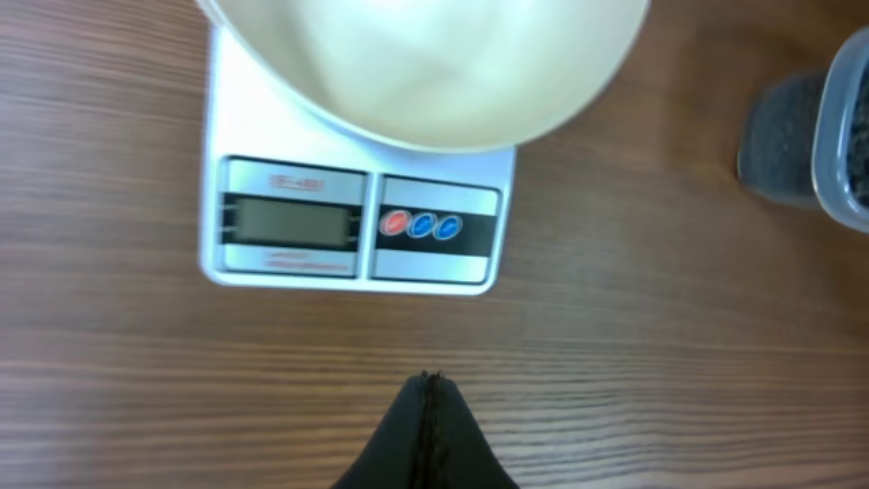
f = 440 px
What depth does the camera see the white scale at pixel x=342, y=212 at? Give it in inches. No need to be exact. ~9 inches
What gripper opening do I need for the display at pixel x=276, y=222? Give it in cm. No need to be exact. ~2 centimetres
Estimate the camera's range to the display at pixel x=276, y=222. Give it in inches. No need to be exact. ~8 inches
